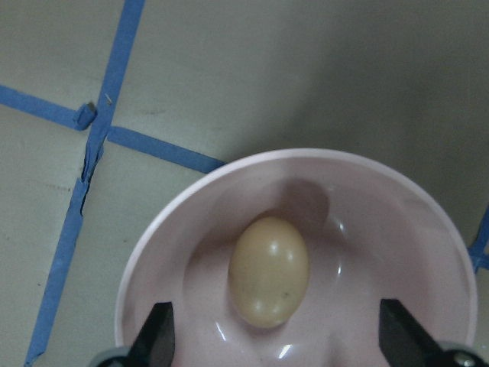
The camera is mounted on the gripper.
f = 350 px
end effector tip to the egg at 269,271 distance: 0.02 m
